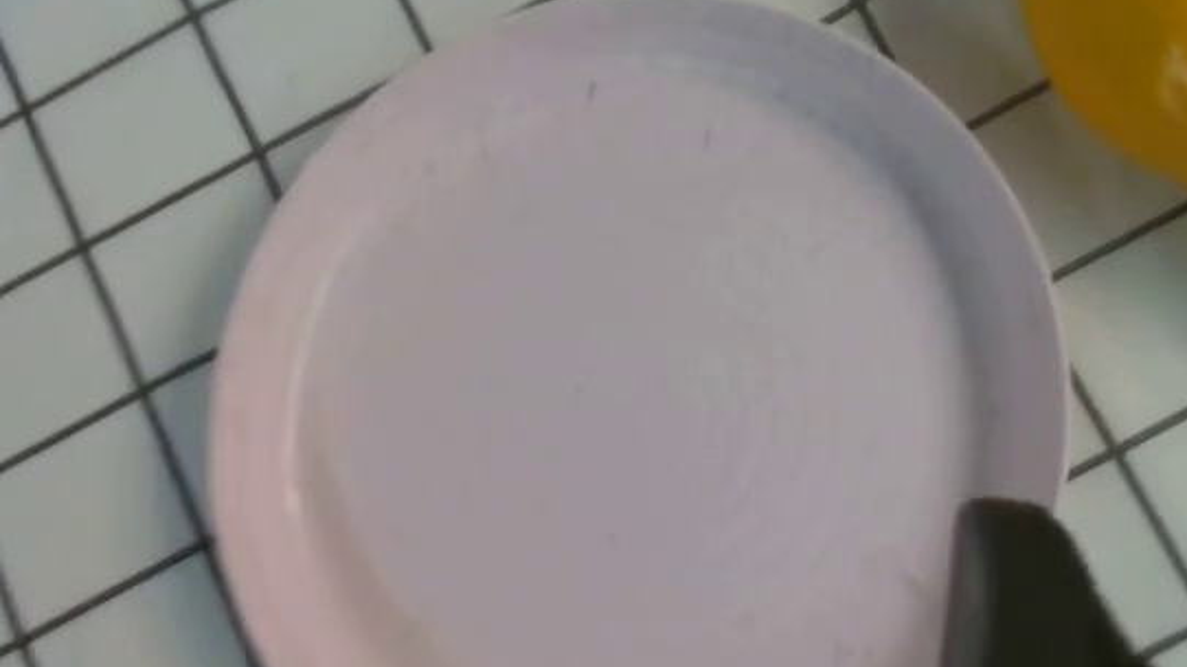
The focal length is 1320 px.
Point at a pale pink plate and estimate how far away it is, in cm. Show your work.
Position in the image: (617, 396)
Edge pixels: (211, 413), (1063, 413)
Size in pixels = 1063 − 211 = 852 px
True size ≈ 19.2 cm
Depth = focal length × true size / size in pixels = 1320 × 19.2 / 852 = 29.7 cm
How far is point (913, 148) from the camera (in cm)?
31.4
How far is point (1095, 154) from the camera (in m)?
0.313
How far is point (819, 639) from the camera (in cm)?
29.9
